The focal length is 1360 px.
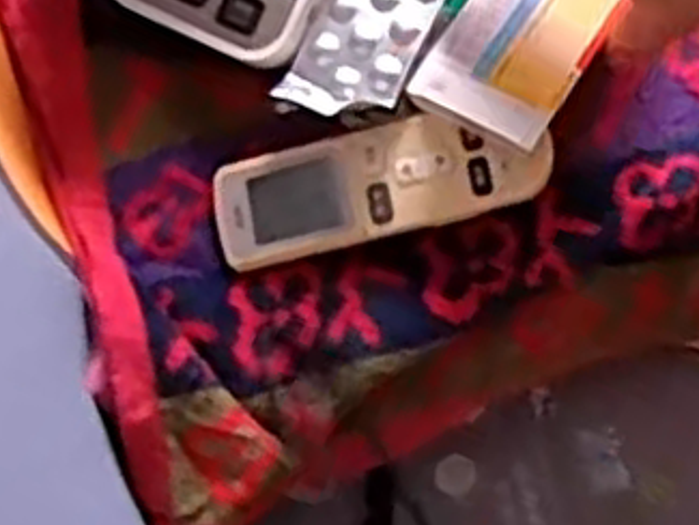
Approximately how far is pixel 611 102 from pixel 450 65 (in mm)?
86

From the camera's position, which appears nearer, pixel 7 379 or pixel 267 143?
pixel 7 379

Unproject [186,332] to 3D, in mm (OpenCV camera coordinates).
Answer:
(-74, 32, 633)

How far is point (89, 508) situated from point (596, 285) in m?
0.244

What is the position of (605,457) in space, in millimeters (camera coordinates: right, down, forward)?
(136, 103, 720)

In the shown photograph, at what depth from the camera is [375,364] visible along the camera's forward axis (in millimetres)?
621

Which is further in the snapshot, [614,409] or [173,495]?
[614,409]

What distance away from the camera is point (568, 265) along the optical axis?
618 millimetres

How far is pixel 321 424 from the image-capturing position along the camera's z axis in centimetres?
63.5

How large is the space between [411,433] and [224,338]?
0.344 ft

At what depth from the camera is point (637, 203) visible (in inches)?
24.47

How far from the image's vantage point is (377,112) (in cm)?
62.6

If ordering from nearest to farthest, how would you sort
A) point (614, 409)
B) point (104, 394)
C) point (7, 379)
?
point (7, 379) < point (104, 394) < point (614, 409)

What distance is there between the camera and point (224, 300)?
2.109 ft

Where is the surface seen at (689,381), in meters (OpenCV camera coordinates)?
(0.181, 0.064, 0.721)

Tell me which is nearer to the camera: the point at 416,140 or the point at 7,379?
the point at 7,379

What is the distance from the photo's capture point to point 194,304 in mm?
643

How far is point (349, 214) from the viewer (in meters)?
0.633

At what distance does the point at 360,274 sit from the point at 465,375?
0.227ft

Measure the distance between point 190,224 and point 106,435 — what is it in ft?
0.348

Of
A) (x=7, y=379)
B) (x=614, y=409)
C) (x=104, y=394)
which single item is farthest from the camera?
(x=614, y=409)

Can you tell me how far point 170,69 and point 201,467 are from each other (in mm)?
191

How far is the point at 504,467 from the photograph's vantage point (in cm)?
72.8
